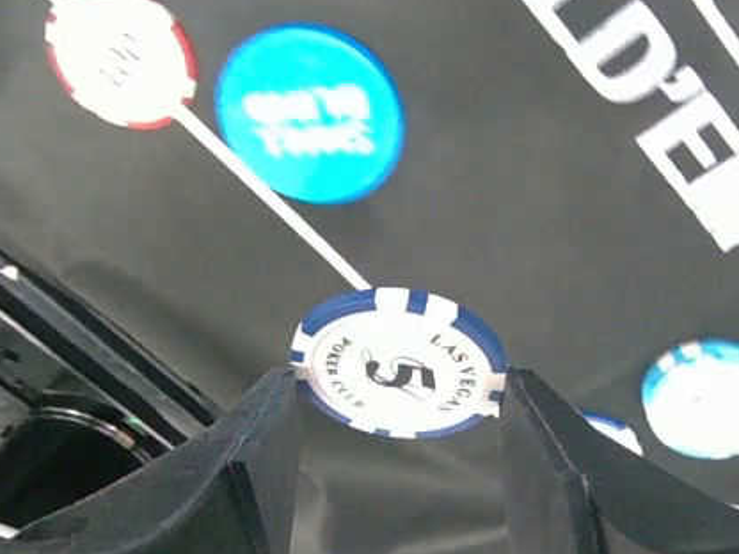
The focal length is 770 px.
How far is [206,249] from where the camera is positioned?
0.825 feet

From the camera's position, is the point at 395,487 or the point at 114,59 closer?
the point at 114,59

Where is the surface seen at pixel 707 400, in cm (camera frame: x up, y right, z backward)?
(-3.9, 10.6, -23.4)

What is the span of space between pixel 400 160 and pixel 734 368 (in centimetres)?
11.9

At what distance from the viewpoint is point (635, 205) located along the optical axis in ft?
0.698

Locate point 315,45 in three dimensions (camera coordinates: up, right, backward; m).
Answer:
(0.061, -0.014, -0.203)

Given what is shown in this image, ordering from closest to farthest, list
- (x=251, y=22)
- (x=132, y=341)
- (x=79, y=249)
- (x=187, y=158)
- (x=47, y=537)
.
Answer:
(x=47, y=537)
(x=251, y=22)
(x=187, y=158)
(x=79, y=249)
(x=132, y=341)

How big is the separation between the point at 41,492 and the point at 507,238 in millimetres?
177

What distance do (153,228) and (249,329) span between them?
0.047 meters

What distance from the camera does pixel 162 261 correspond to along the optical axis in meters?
0.258

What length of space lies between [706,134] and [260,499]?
0.155 meters

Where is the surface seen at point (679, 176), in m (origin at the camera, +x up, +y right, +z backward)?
(0.027, 0.085, -0.205)

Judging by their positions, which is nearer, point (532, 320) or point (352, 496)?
point (532, 320)

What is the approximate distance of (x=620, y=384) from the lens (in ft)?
0.818

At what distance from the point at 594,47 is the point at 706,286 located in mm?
81

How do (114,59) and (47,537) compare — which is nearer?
(47,537)

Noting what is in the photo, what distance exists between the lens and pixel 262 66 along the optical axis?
20.9cm

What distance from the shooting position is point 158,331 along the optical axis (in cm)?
27.4

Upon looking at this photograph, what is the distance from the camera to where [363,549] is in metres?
0.292

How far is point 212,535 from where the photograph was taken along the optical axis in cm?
8.2

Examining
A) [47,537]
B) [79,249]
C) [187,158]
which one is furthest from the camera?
[79,249]

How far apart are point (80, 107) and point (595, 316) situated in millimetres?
167

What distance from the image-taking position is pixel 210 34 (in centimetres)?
21.0
